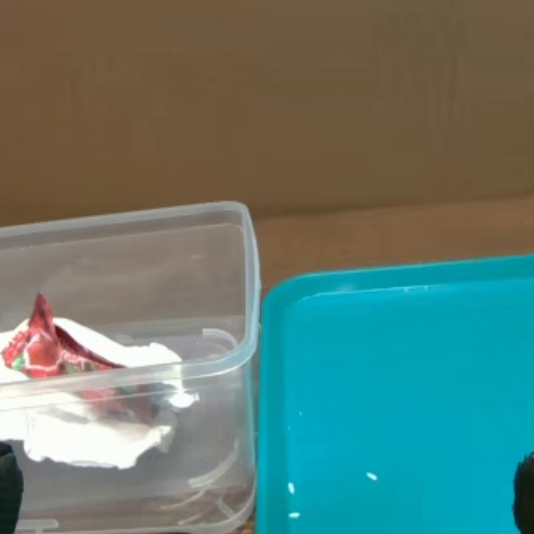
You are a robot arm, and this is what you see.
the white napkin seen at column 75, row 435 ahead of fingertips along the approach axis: 13 centimetres
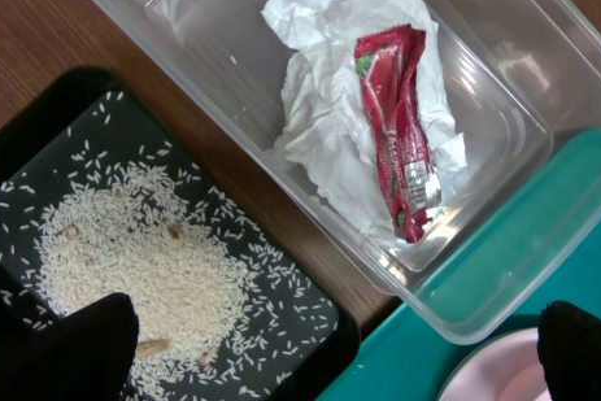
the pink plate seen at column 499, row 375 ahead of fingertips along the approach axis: 16 centimetres
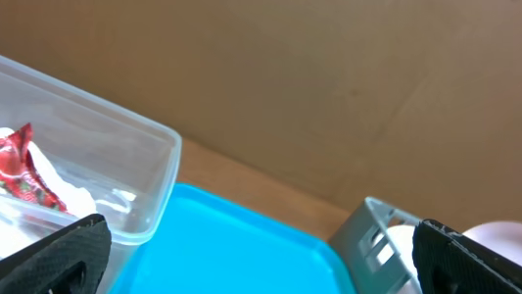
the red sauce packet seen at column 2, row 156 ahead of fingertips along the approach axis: 17 centimetres
